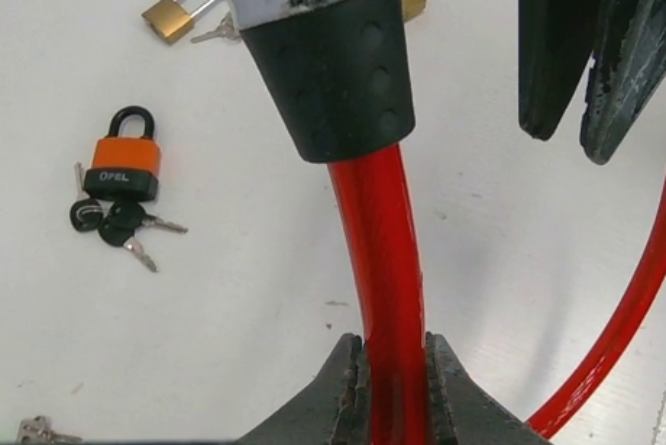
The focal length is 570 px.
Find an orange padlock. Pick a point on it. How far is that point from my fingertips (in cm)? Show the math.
Where the fingertips would meet: at (402, 345), depth ≈ 14.9 cm
Orange padlock: at (126, 163), depth ≈ 39.1 cm
Forward = object depth − fingertip depth = 39.1 − 14.9 = 24.2 cm
Right of the fingertips ≈ -19.1 cm
Down from the fingertips ≈ -9.7 cm
Distance = √(forward² + right² + down²) = √(24.2² + (-19.1)² + (-9.7)²) = 32.3 cm
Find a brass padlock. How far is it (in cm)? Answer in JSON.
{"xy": [167, 18], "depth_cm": 43.0}
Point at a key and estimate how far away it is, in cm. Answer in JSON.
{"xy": [122, 238], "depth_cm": 39.6}
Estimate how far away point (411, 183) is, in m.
0.416
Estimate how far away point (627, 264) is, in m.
0.406
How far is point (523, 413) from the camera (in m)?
0.380
